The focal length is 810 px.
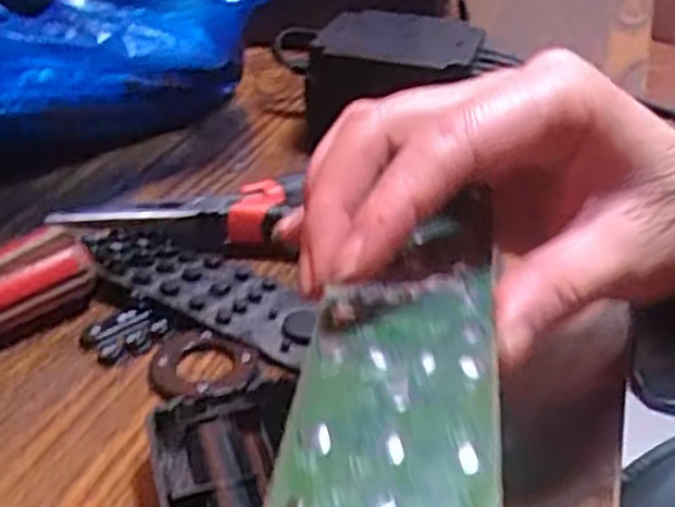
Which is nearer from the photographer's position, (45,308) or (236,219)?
(45,308)

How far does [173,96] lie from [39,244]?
0.14m

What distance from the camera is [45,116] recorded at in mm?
351

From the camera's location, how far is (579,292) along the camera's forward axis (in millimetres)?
182

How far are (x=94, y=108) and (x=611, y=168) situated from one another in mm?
247

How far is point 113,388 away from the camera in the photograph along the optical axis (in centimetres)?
25.1

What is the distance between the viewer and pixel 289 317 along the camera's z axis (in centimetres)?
27.8

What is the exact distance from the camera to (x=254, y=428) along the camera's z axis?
222mm

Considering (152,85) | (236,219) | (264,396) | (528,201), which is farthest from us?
(152,85)

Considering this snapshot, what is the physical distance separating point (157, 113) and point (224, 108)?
0.148 ft

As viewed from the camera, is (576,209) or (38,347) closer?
(576,209)

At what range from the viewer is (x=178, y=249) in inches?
12.10

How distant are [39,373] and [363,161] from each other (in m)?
0.13

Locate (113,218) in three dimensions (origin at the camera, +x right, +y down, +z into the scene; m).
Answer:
(-0.083, -0.013, 0.305)

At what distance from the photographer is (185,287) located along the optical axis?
0.28 m

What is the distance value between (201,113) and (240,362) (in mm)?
187

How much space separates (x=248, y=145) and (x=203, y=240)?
0.309ft

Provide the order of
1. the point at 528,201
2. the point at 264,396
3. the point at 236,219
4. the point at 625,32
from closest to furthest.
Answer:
the point at 528,201 < the point at 264,396 < the point at 236,219 < the point at 625,32

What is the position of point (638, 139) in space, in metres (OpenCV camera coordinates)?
(0.073, -0.028, 0.193)

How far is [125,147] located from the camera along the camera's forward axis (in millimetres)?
378

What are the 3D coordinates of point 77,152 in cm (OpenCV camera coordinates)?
(-11.6, -4.5, 36.4)

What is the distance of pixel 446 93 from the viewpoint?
8.02 inches

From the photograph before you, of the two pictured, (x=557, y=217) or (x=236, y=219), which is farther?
(x=236, y=219)
